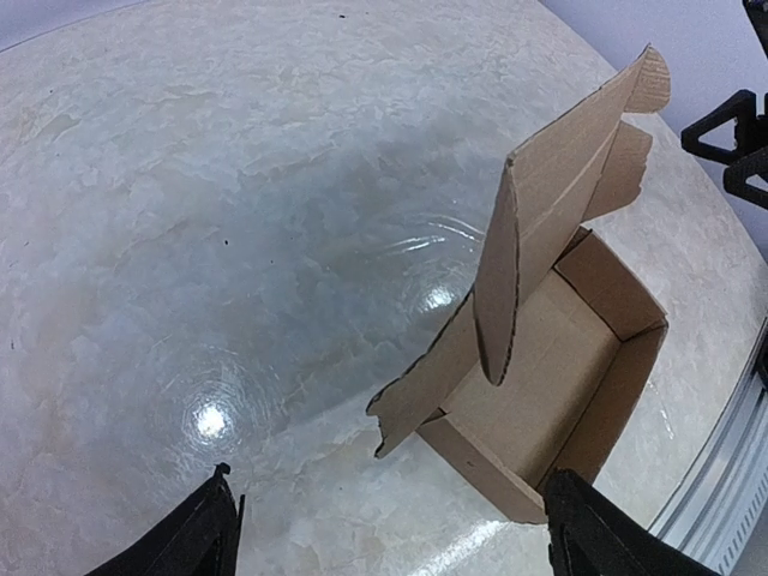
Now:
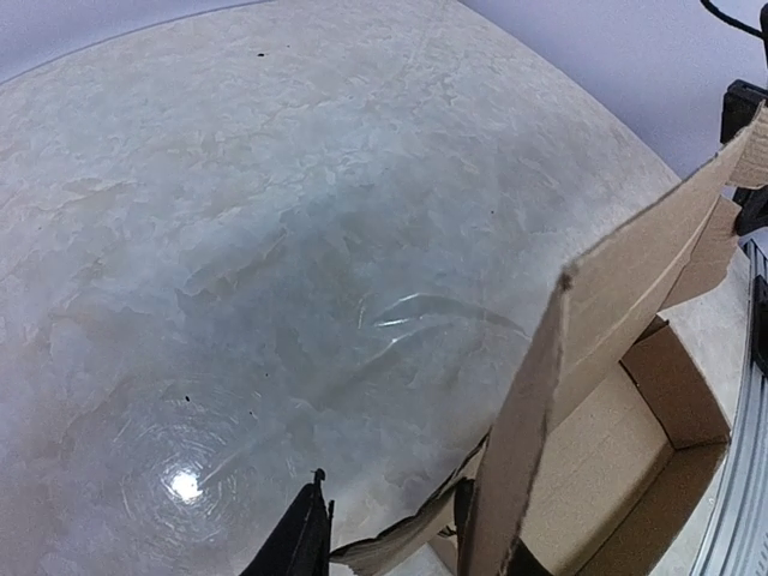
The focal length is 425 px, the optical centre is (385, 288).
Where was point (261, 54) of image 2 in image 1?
[342, 16]
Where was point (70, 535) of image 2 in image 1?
[102, 325]
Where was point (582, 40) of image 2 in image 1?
hidden
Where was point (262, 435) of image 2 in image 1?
[275, 279]
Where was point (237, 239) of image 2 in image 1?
[293, 143]
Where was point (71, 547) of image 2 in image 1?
[100, 334]
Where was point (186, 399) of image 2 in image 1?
[225, 242]
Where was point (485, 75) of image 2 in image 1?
[541, 63]
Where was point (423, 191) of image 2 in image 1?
[454, 139]
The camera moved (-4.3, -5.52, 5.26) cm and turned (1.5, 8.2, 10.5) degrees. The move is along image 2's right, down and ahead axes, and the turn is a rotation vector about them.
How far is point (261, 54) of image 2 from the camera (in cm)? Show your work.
In image 1: (342, 16)
Lens distortion: too large to triangulate
Estimated depth ≈ 35.9 cm
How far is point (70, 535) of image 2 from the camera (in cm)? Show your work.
In image 1: (102, 325)
Lens distortion: too large to triangulate
Estimated depth ≈ 13.5 cm
